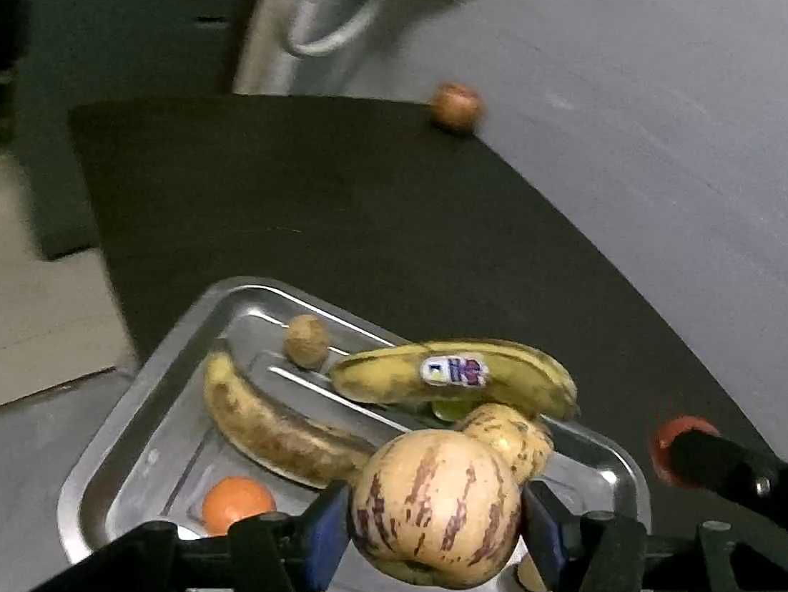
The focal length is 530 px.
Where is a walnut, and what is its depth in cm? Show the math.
Position in the image: (307, 338)
Edge pixels: (303, 369), (310, 314)
Span in pixels = √((310 - 303)² + (369 - 314)²) = 55 px
True span ≈ 3.0 cm
Depth = focal length · true span / span in pixels = 530 · 3.0 / 55 = 28.9 cm
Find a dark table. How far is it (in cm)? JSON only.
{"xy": [324, 212], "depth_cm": 39.7}
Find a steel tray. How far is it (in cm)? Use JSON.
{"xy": [144, 442], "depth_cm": 22.5}
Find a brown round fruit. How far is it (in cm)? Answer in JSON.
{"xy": [456, 108], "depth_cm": 57.5}
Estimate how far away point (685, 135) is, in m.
0.46
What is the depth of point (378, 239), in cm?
40.4
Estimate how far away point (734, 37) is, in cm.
38.5
